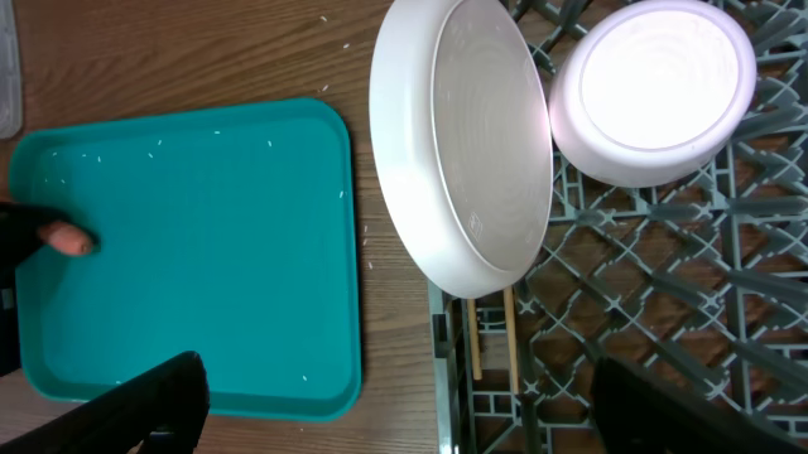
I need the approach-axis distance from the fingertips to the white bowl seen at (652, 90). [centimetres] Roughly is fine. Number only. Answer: 17
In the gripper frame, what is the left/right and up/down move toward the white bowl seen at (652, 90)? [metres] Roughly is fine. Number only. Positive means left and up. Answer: (-0.14, 0.04)
